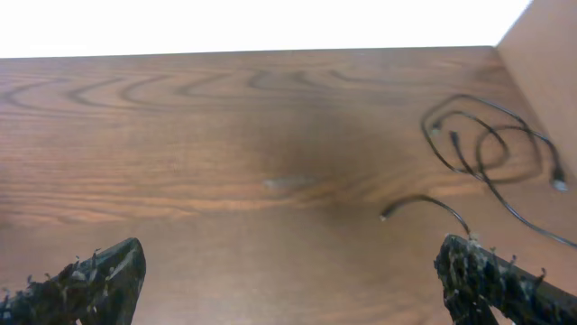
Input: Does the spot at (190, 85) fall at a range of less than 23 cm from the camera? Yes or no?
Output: no
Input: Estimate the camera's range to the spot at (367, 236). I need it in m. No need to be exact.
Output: 0.44 m
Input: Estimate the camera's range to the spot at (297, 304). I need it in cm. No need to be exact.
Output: 39 cm
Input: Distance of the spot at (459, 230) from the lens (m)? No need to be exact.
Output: 0.45 m
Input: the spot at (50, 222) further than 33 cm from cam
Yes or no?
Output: yes
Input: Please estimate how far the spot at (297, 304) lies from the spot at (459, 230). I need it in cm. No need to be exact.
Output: 27 cm
